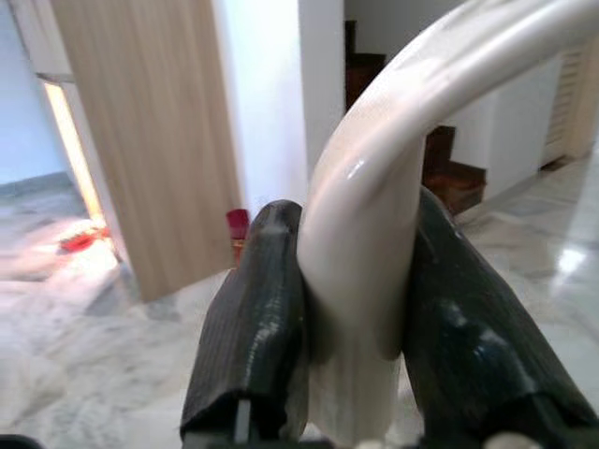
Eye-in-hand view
What depth does the camera see the point at <101, 397> at? approx. 99.1 cm
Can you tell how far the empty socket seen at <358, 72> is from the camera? not in the image
So how far away from us is the point at <41, 413> in this picture? approx. 96.1 cm
Please give distance of the curved grip seen at <373, 224> from the point at <569, 15>. approx. 5.0 cm
